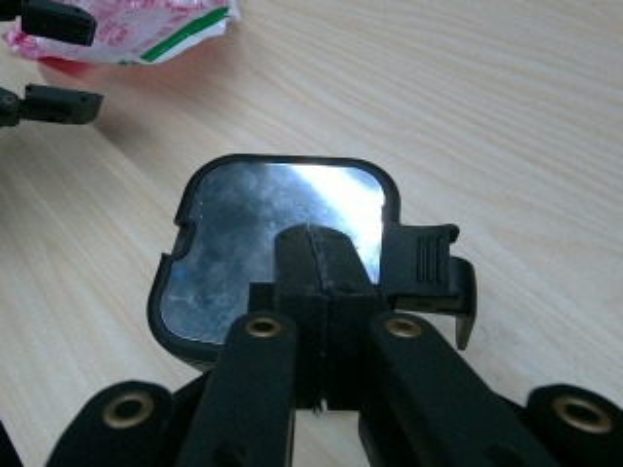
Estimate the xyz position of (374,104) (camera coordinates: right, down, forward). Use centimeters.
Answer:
(4.0, -8.3, 27.4)

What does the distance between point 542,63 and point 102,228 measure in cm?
29.1

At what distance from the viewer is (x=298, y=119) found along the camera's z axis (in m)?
0.274

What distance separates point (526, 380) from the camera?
0.189 m

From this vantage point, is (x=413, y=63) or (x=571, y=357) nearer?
(x=571, y=357)

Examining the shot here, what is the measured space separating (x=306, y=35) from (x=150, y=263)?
20.3cm

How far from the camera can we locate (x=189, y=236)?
143mm

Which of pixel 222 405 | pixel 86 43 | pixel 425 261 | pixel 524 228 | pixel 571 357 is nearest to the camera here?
pixel 222 405

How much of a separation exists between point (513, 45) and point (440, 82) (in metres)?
0.056

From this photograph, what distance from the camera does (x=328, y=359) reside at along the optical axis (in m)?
0.081

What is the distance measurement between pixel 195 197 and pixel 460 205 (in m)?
0.146

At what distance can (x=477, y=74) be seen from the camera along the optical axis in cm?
27.7

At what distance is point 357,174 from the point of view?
0.138 metres

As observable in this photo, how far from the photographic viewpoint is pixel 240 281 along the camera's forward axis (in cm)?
12.2

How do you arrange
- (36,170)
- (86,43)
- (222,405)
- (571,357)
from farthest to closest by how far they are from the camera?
(36,170) → (86,43) → (571,357) → (222,405)

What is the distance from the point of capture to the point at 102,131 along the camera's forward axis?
11.36 inches

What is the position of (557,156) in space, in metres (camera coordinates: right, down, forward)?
(0.133, -0.042, 0.242)

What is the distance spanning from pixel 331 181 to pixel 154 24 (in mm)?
216

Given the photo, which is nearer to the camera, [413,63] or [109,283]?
[109,283]

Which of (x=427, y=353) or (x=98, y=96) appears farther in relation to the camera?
(x=98, y=96)

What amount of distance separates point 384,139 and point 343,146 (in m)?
0.025

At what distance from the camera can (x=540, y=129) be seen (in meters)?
0.252

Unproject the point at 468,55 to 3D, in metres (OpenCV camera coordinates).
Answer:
(0.102, -0.117, 0.286)
